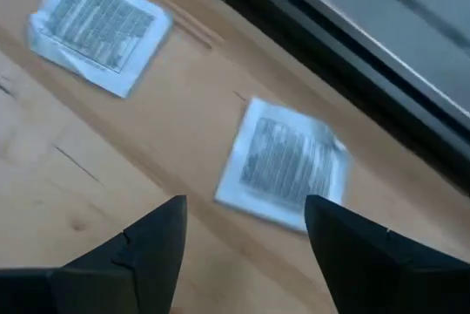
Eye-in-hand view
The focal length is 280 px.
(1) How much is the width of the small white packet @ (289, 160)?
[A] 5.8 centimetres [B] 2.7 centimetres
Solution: A
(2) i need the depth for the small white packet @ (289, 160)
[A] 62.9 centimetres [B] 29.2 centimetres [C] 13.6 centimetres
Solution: C
